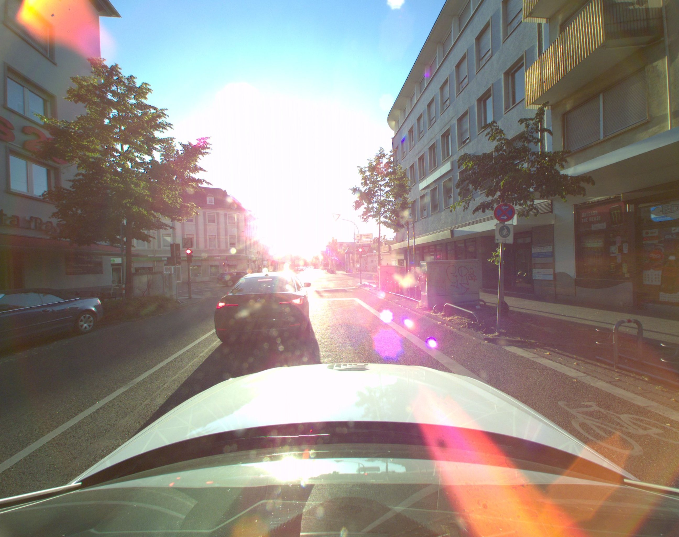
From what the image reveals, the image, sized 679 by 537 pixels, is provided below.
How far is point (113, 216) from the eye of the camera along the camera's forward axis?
10.3 meters

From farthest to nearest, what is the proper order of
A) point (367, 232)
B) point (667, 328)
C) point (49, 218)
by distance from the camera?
point (367, 232), point (49, 218), point (667, 328)

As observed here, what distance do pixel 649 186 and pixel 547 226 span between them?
2959 millimetres

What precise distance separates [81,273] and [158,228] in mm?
4026

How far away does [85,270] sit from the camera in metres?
12.1

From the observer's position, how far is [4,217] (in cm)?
904

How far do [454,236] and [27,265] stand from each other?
18.2m

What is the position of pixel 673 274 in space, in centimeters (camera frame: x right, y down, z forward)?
(822, 19, 634)

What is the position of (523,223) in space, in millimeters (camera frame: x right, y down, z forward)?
(6470, -1540, 9158)

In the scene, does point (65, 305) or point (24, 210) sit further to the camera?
point (24, 210)

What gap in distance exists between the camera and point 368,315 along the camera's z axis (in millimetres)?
8104

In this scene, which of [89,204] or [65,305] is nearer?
[65,305]

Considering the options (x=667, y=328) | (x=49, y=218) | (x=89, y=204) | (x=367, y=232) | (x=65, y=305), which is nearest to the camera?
(x=667, y=328)

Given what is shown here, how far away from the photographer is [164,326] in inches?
299

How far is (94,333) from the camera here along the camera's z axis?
7.08 meters

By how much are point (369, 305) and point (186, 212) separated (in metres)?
8.38

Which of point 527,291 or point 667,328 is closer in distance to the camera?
point 667,328

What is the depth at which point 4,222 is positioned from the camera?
9.01 m

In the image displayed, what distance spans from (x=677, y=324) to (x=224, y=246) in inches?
1705

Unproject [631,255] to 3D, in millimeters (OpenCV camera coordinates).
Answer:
(7991, -323, 7059)

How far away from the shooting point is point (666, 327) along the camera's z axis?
5288 mm

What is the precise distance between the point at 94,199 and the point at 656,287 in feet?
58.2

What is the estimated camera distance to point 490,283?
525 inches
